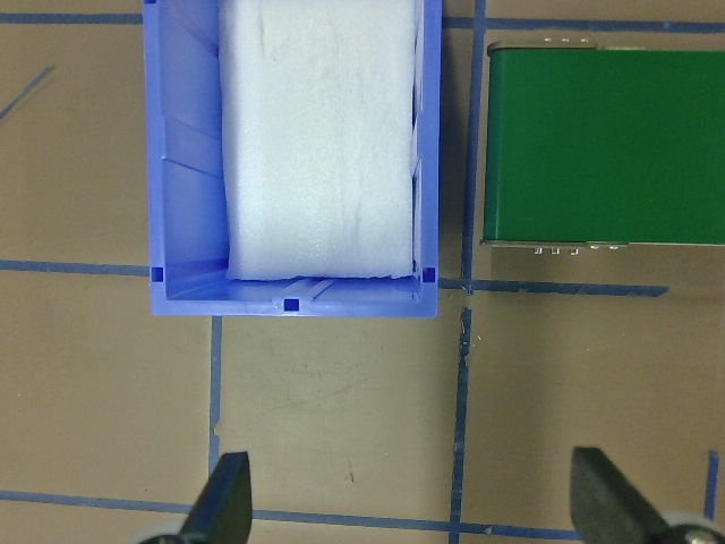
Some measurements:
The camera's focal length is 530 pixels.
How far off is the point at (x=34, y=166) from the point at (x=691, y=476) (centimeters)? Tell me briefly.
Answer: 69.6cm or so.
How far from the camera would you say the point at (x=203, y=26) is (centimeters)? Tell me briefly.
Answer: Maybe 43.1cm.
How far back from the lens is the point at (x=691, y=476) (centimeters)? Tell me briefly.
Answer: Maybe 49.5cm.
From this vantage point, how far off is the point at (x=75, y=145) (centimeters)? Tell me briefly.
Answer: 50.4cm, roughly.
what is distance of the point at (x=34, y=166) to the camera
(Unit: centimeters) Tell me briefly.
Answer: Estimated at 50.8cm.
